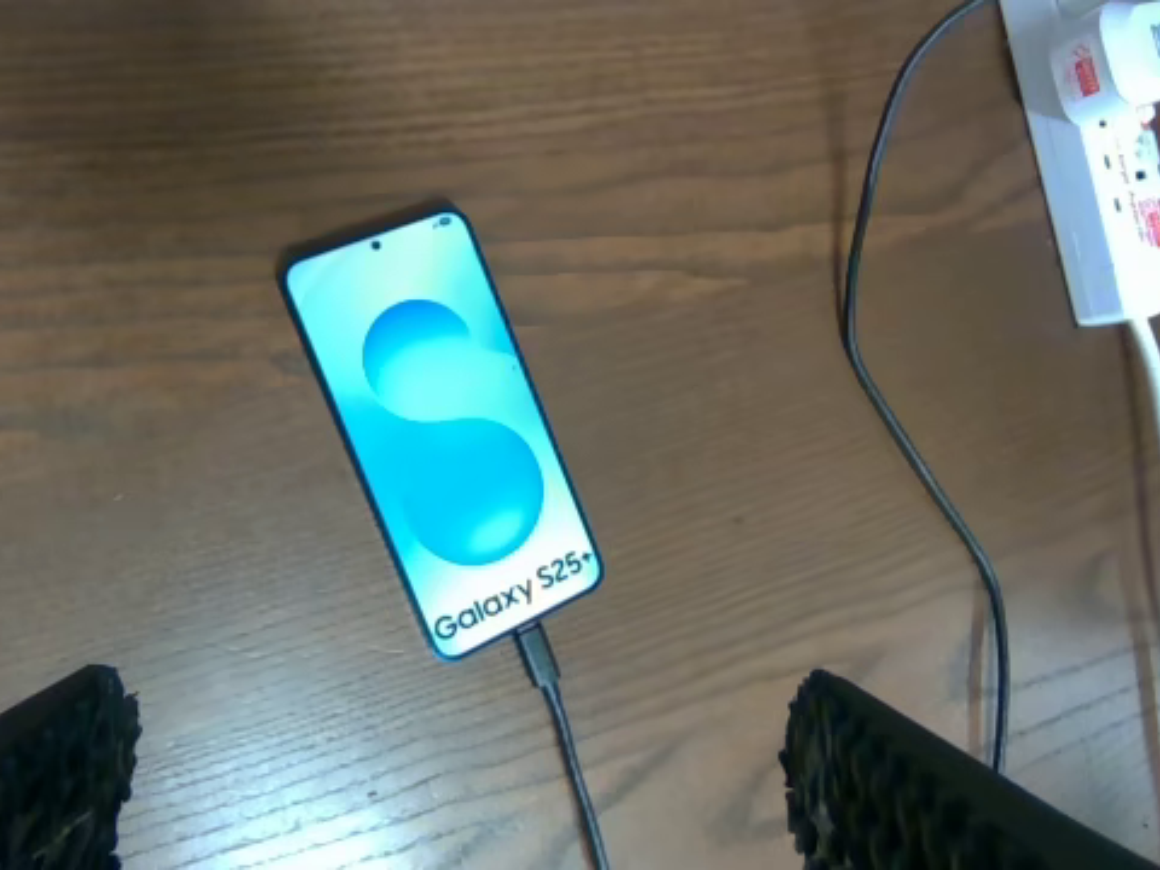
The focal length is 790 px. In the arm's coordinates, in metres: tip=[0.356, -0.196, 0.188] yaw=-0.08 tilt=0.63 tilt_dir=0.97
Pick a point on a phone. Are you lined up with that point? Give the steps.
Phone: pixel (390, 286)
Spot straight below the gripper: (277, 572)
Offset right in the image ≈ 0.037 m
Offset up in the image ≈ 0.103 m
Image right, in the arm's axes = (cos(yaw), sin(yaw)) = (cos(-0.08), sin(-0.08)) = (0.997, -0.080)
Image up, in the arm's axes = (-sin(yaw), cos(yaw)) = (0.080, 0.997)
Move = offset right * image right + offset up * image up = 0.037 * (0.997, -0.080) + 0.103 * (0.080, 0.997) = (0.045, 0.100) m
Goal = tip + move = (0.356, -0.196) + (0.045, 0.100) = (0.401, -0.096) m
Length of the move = sqrt(0.045^2 + 0.100^2) = 0.110 m
Lined up (within 0.02 m)? 0.110 >= 0.02, so no
